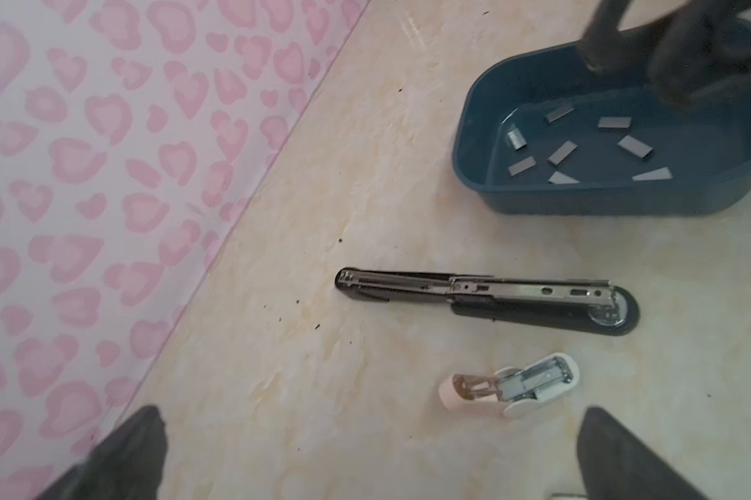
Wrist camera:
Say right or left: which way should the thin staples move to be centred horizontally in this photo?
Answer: left
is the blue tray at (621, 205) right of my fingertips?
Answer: yep
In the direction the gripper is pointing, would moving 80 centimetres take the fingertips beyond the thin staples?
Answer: yep
